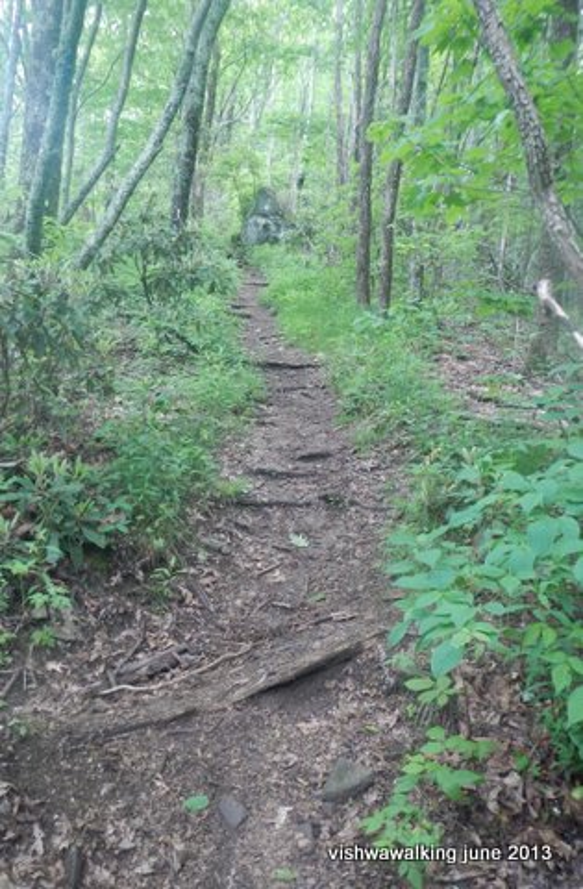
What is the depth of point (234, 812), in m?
3.11
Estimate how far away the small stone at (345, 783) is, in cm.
315.2
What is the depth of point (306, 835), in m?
2.96
